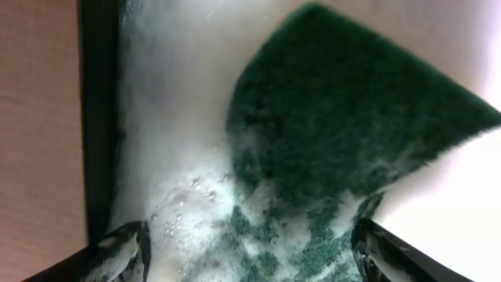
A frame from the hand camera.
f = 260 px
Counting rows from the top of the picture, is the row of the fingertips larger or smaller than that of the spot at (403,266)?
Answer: smaller
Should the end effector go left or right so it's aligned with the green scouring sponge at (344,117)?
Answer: right
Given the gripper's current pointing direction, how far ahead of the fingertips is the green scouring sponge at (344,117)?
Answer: 0.010 m
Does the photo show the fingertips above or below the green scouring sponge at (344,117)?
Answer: below
